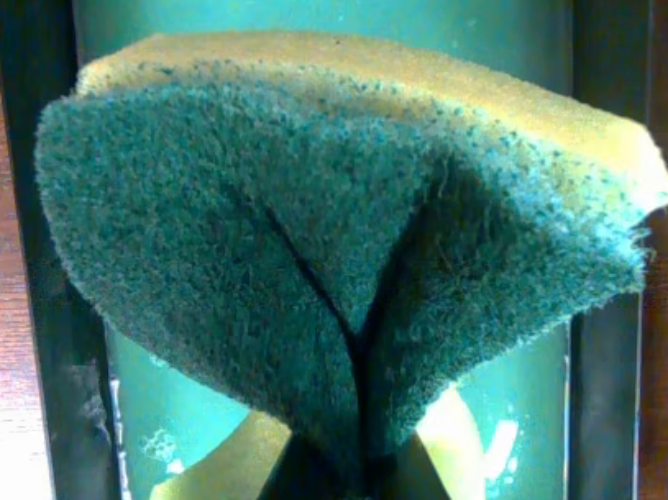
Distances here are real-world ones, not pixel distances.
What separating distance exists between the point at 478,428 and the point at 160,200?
180mm

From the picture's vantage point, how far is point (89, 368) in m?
0.19

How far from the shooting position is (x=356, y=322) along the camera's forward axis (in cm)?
7.1

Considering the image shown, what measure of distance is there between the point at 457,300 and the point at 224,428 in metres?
0.17

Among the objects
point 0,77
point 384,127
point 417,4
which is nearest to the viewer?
point 384,127

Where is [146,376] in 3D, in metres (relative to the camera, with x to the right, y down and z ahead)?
(-0.069, 0.047, 0.202)

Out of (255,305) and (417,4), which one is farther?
(417,4)

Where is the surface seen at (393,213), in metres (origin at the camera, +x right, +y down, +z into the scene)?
(0.007, -0.004, 0.064)

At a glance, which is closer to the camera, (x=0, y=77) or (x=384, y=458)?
(x=384, y=458)

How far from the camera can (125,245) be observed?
2.66 inches

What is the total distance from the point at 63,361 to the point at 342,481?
0.437ft

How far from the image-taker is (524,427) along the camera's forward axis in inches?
8.15

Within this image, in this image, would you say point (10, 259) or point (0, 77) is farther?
point (10, 259)

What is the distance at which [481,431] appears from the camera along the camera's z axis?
0.681 feet

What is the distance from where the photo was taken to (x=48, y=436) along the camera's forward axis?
0.534 feet

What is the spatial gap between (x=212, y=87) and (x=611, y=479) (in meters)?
0.19

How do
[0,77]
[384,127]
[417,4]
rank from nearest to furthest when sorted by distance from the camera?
[384,127] < [0,77] < [417,4]

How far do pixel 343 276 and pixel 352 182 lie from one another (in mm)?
13

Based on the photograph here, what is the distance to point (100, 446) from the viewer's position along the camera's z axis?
0.631 feet

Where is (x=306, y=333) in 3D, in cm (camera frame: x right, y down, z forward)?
(-0.4, 1.1, 7.0)

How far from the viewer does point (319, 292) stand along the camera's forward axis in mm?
69

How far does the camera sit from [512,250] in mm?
60

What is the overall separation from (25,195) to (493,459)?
0.618 feet
